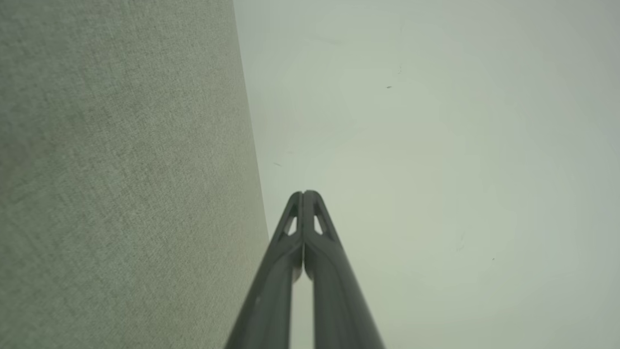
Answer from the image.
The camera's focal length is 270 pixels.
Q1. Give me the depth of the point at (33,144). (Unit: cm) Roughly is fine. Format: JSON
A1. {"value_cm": 12}

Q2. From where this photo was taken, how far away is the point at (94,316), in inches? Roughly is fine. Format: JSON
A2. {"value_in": 6}

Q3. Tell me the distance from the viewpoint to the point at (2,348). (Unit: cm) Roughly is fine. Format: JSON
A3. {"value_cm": 10}

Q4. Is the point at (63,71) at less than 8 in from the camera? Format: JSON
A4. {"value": true}

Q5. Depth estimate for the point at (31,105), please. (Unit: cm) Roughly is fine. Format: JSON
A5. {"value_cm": 12}

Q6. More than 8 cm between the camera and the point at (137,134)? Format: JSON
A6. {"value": true}

